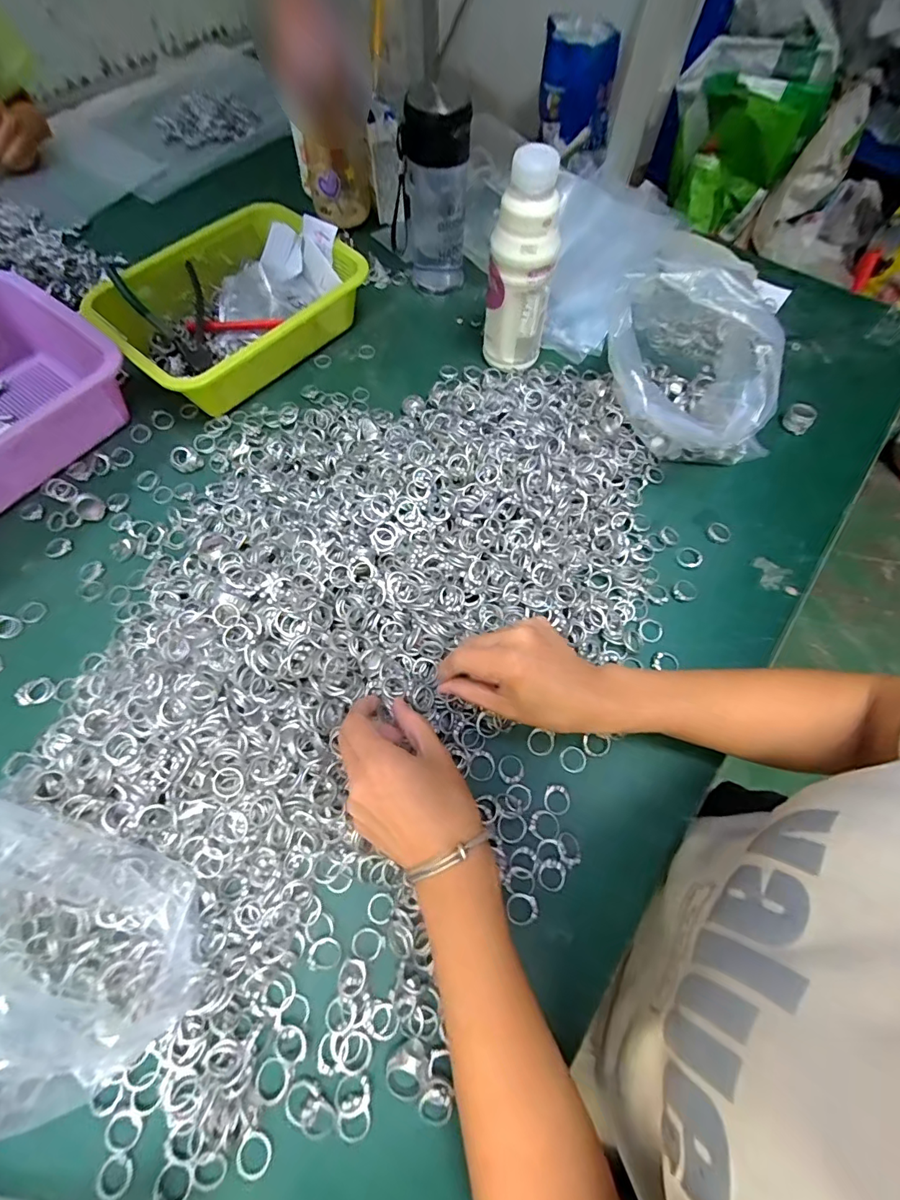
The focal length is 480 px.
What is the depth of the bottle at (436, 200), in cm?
56.6
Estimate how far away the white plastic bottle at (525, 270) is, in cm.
49.2
